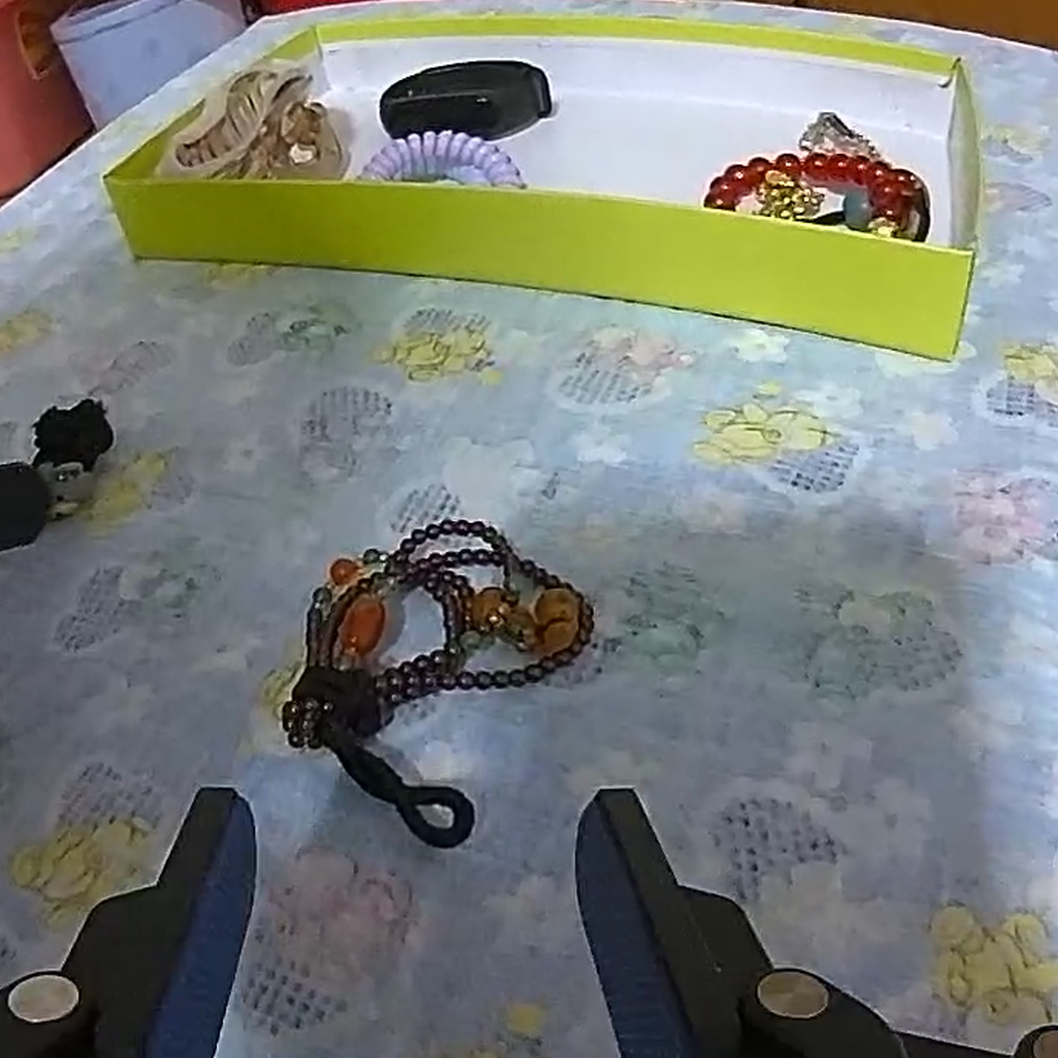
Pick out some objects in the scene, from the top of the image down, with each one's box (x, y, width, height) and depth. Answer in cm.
purple spiral hair tie: [358, 131, 166, 57], 29.1 cm
red bead bracelet: [703, 151, 226, 89], 25.6 cm
dark beaded bracelet: [281, 520, 313, 329], 18.0 cm

